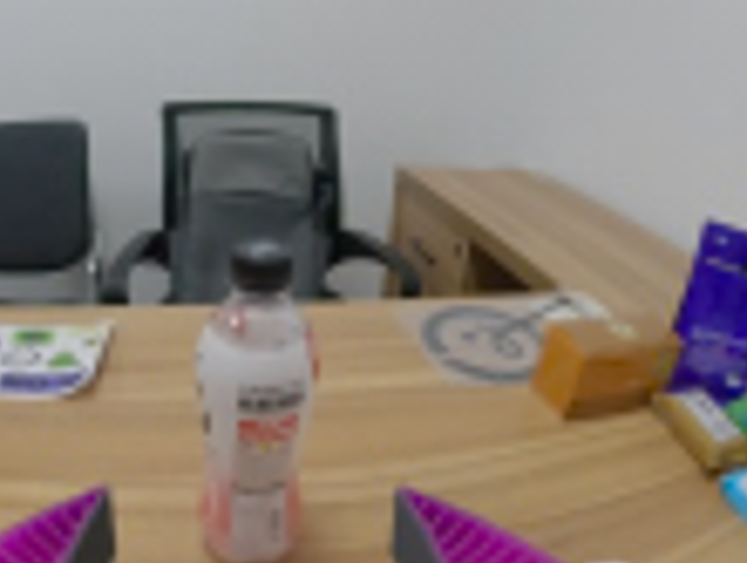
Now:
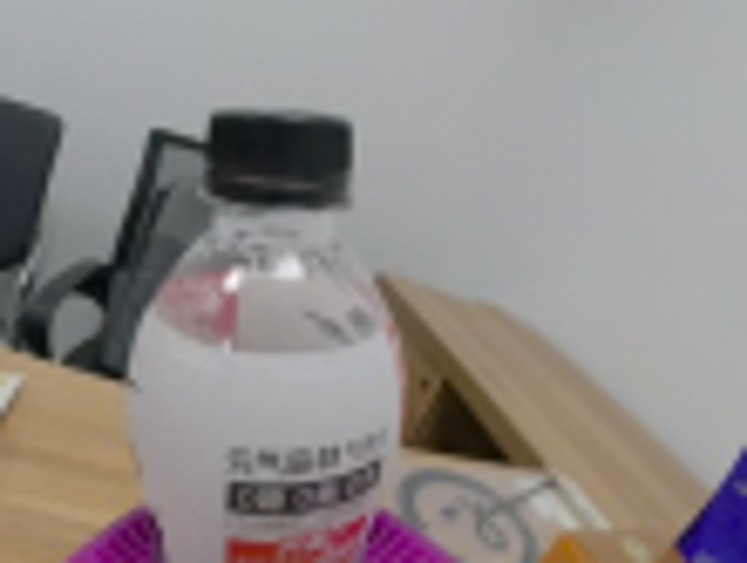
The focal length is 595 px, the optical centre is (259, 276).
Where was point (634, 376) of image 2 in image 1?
[649, 197]
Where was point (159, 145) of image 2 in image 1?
[173, 116]
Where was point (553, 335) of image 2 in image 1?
[571, 180]
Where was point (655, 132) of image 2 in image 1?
out of view
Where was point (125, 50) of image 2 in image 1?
[117, 44]
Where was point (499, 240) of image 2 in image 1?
[503, 107]
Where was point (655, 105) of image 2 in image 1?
out of view
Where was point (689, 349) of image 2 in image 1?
[687, 160]
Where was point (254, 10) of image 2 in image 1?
out of view
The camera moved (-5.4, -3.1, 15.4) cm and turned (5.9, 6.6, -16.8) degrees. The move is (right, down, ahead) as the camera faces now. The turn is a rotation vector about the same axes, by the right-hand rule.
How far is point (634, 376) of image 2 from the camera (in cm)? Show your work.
Same point in image 1: (649, 197)
Lens distortion: too large to triangulate
Depth ≈ 108.2 cm
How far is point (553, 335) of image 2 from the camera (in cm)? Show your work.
Same point in image 1: (571, 180)
Lens distortion: too large to triangulate
Depth ≈ 137.0 cm
